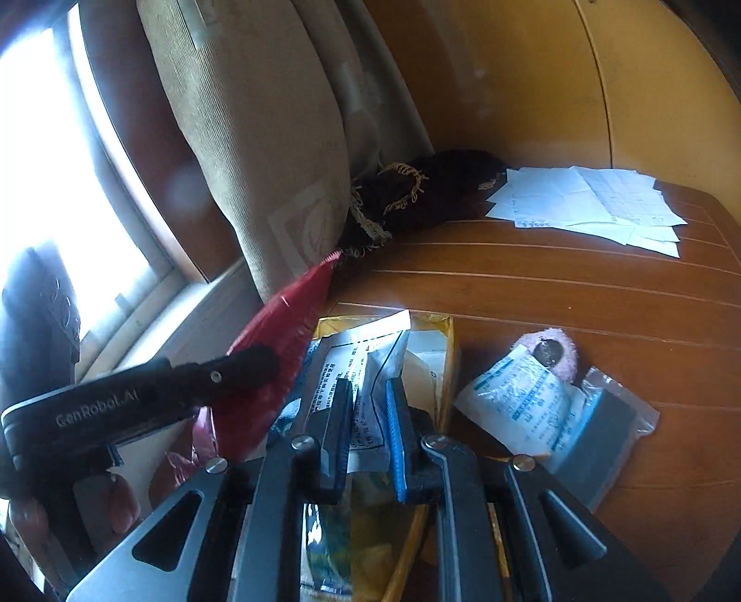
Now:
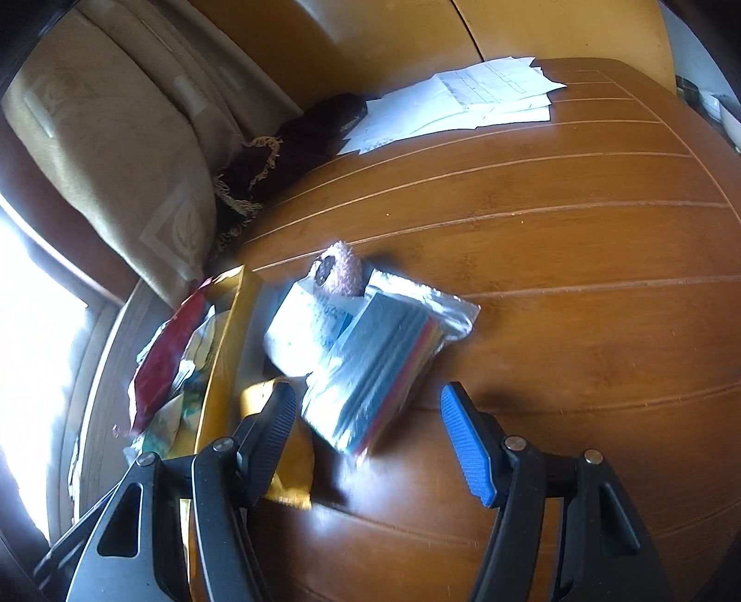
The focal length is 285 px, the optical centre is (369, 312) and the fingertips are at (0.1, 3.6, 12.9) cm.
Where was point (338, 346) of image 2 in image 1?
[572, 430]
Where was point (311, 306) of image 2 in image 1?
[554, 388]
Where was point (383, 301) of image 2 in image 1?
[611, 398]
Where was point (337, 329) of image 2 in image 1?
[565, 413]
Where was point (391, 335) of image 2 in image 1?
[621, 430]
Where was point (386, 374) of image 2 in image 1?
[617, 462]
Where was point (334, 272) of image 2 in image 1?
[565, 360]
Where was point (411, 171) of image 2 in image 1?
[577, 269]
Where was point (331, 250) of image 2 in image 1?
[552, 334]
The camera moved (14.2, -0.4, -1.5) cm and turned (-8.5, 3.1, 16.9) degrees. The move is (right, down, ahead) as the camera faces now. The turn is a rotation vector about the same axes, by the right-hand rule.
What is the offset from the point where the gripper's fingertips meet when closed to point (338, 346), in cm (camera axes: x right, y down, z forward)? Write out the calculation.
Match in image 1: (572, 430)
Lens distortion: too large to triangulate
Depth by eye ≈ 14.9 cm
Right of the camera = (x - centre x) · depth / focal length = (338 - 369) · 14.9 / 285 = -1.6 cm
Down from the camera = (y - centre y) · depth / focal length = (346 - 312) · 14.9 / 285 = 1.8 cm
From the fingertips = (right, down, depth) - fingertips = (-1.6, 1.8, 14.9) - (0.1, 3.6, 12.9) = (-1.7, -1.8, 2.0) cm
Would the fingertips close on that exact spot? no
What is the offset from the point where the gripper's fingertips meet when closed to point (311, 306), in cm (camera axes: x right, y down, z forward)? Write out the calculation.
Match in image 1: (554, 388)
Lens distortion: too large to triangulate
Depth by eye ≈ 16.7 cm
Right of the camera = (x - centre x) · depth / focal length = (311 - 369) · 16.7 / 285 = -3.4 cm
Down from the camera = (y - centre y) · depth / focal length = (306 - 312) · 16.7 / 285 = -0.4 cm
From the fingertips = (right, down, depth) - fingertips = (-3.4, -0.4, 16.7) - (0.1, 3.6, 12.9) = (-3.5, -4.0, 3.8) cm
Would the fingertips close on that exact spot? no
